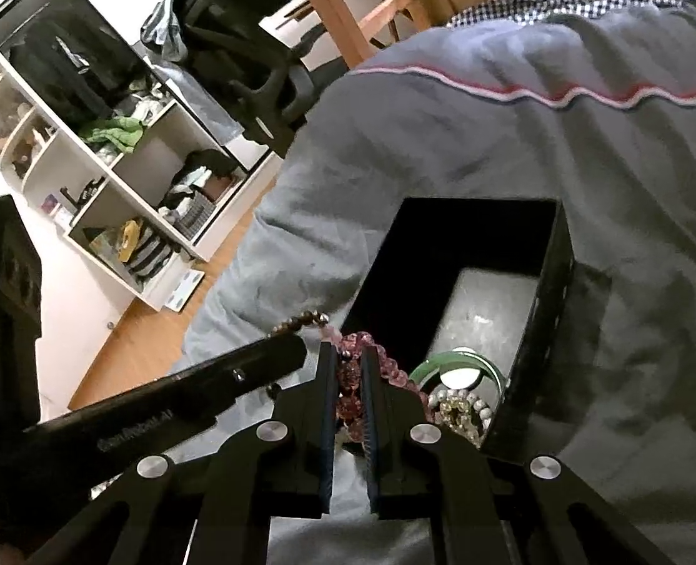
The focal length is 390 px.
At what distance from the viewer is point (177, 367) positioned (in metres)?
0.35

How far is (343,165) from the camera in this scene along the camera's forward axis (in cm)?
31.8

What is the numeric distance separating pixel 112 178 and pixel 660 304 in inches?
81.06

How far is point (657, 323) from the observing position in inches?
6.66

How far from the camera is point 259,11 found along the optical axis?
0.41 meters

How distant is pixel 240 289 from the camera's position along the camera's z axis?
0.34 metres

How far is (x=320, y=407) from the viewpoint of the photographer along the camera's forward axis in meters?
0.09

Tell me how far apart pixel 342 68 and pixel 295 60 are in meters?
0.23

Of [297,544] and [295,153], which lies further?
[295,153]

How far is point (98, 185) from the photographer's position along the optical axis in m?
1.68

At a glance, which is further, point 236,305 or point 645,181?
point 236,305

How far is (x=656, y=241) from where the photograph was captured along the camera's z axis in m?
0.18

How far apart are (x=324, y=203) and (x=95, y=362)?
8.527 ft

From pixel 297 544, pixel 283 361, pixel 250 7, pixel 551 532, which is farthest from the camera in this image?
pixel 250 7

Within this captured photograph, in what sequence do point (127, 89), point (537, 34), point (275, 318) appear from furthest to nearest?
1. point (127, 89)
2. point (537, 34)
3. point (275, 318)

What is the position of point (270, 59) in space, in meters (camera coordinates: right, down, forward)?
(-0.275, -0.779, 1.177)

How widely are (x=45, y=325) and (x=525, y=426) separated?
2599mm

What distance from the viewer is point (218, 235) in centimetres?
202.0

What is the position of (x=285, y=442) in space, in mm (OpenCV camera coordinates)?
(-13, 33, 74)

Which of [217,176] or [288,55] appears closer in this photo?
[288,55]

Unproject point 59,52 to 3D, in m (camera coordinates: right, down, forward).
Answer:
(-1.507, -1.168, 1.311)

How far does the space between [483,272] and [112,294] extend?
97.13 inches

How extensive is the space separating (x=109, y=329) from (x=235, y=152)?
141.6 centimetres
